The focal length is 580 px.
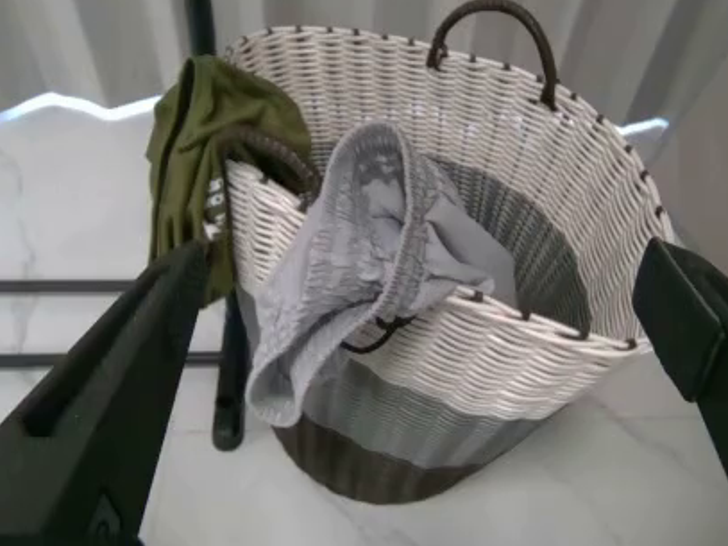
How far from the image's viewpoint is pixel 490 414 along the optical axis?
456 millimetres

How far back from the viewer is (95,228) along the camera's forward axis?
3.388ft

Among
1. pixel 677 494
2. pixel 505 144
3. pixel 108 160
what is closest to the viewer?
pixel 505 144

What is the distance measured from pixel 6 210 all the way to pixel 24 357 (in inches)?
13.48

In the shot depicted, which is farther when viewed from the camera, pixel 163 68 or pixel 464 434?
pixel 163 68

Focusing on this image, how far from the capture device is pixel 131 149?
3.903 feet

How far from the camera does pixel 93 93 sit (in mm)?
1262

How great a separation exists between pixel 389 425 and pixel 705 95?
3.267 ft

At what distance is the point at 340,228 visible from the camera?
1.202 feet

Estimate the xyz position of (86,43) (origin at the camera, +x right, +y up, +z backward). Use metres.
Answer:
(-0.563, 0.466, -1.178)

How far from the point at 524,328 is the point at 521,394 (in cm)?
7.7

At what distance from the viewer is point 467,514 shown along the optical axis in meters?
0.743

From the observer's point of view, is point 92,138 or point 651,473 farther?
point 92,138

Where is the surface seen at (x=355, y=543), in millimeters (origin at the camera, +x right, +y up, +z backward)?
(-11, -333, -710)

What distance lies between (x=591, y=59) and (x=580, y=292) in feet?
2.824

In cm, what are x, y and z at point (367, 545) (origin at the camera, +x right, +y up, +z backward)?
(0.5, -33.5, -70.9)

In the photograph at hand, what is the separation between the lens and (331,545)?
70.7 centimetres

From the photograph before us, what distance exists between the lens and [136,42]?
1.208m

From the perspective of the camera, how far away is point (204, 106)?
44.1 cm

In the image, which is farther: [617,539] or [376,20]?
[376,20]

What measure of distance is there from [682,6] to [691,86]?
0.651 ft

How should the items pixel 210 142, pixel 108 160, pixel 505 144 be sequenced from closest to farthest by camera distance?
pixel 210 142 → pixel 505 144 → pixel 108 160

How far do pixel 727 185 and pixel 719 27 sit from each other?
38.8 centimetres
